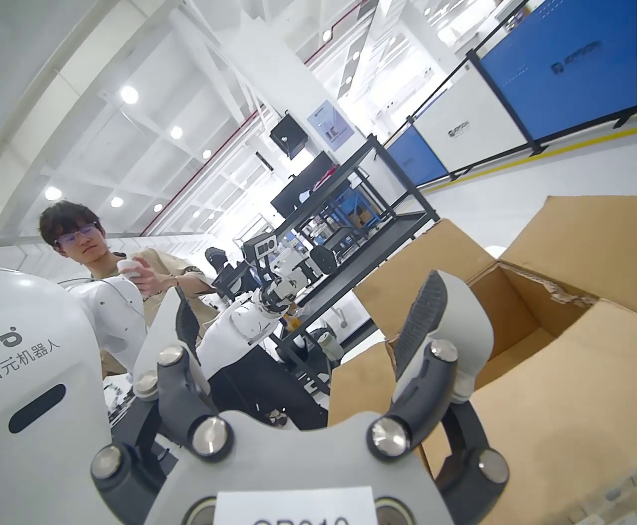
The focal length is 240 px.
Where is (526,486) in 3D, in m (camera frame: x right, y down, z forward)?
(0.164, 0.171, 0.158)

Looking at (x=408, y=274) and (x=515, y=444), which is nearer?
(x=515, y=444)

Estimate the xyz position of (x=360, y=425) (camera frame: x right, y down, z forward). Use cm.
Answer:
(1.3, 4.3, 6.1)

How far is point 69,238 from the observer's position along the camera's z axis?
85.6 centimetres

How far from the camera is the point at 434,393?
0.206ft

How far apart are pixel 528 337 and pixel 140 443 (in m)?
0.540

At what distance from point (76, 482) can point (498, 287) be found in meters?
0.641

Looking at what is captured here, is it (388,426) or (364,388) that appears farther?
(364,388)

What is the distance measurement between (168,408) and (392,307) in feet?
1.432

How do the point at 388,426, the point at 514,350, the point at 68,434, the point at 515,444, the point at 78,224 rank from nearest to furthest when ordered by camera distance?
the point at 388,426 → the point at 515,444 → the point at 68,434 → the point at 514,350 → the point at 78,224

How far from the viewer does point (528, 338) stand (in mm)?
388

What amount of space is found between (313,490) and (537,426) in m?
0.255

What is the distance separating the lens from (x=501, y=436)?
0.201 metres

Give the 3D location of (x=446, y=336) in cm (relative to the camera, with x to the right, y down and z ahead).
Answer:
(4.3, 2.5, 7.5)

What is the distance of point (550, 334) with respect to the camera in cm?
36.5

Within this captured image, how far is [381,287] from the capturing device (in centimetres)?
46.3

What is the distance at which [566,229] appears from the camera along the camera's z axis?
0.287m

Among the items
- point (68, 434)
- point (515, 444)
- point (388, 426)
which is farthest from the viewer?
point (68, 434)

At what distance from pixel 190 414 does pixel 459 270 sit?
1.493ft

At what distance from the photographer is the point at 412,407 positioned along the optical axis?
0.201 feet

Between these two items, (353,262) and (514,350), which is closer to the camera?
(514,350)

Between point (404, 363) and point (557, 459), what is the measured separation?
0.673 feet

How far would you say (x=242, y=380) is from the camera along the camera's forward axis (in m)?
0.850
